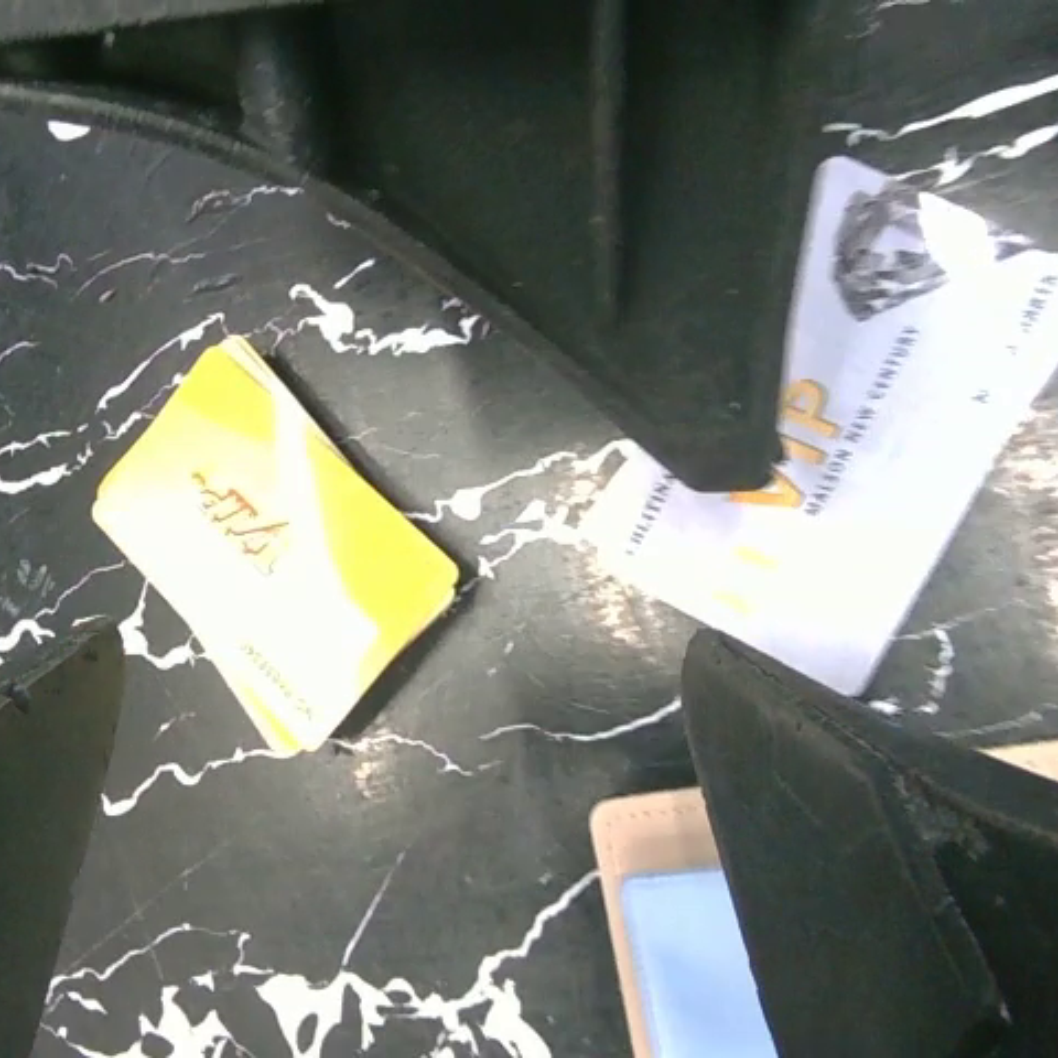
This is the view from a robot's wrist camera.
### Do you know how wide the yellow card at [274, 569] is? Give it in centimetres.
Close to 5.5 cm.

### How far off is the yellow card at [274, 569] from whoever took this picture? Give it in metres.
Approximately 0.219 m.

